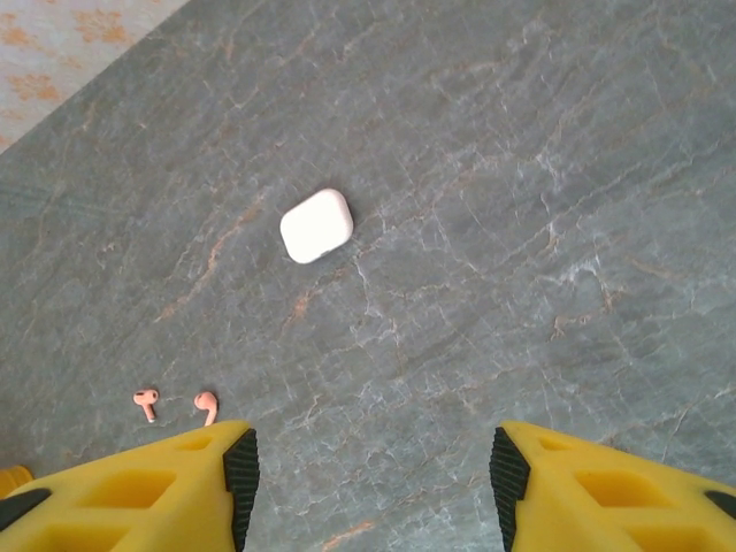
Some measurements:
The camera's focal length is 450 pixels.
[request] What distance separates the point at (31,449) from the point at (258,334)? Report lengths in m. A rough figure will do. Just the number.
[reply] 0.40
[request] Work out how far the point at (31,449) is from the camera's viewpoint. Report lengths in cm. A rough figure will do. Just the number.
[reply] 55
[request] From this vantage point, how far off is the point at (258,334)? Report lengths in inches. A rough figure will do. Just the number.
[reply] 15
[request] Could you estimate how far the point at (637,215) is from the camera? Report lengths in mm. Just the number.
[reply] 251
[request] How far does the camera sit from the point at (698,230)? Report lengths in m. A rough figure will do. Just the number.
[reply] 0.24
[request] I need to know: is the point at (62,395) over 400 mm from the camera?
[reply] yes
